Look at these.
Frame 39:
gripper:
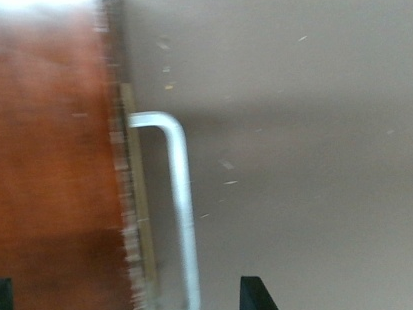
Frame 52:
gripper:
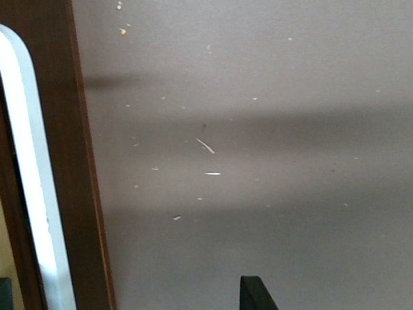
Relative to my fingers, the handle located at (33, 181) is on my left.
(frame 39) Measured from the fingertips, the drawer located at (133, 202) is 0.06 m away.
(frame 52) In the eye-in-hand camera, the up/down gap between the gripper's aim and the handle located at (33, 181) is 0.05 m up.
